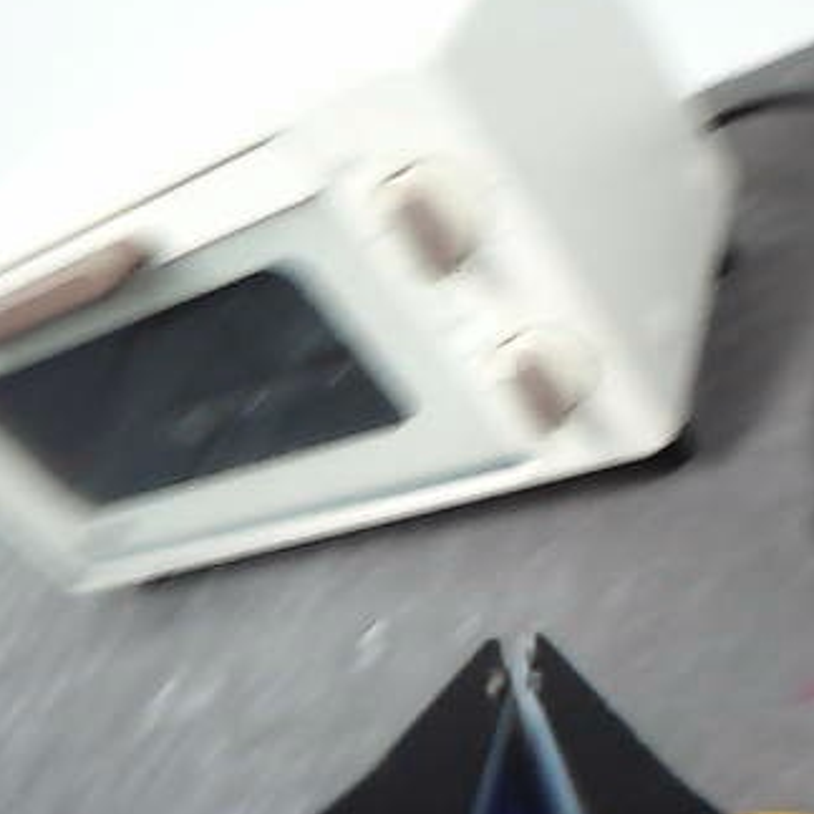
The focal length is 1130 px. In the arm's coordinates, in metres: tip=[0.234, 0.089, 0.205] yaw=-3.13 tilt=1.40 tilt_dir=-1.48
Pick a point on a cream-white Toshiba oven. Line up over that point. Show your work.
Cream-white Toshiba oven: pixel (381, 273)
Where the gripper would land: below the image
Error right in the image: about -0.077 m
Error up in the image: about 0.287 m
Image right, in the arm's axes = (cos(yaw), sin(yaw)) = (cos(-3.13), sin(-3.13)) = (-1.000, -0.012)
Image up, in the arm's axes = (-sin(yaw), cos(yaw)) = (0.012, -1.000)
Move = error right * image right + error up * image up = -0.077 * (-1.000, -0.012) + 0.287 * (0.012, -1.000) = (0.080, -0.286) m
Target = tip + move = (0.234, 0.089) + (0.080, -0.286) = (0.314, -0.197) m
Length of the move = sqrt(0.080^2 + (-0.286)^2) = 0.297 m
Lined up before moving (within 0.02 m)? 0.297 >= 0.02, so no
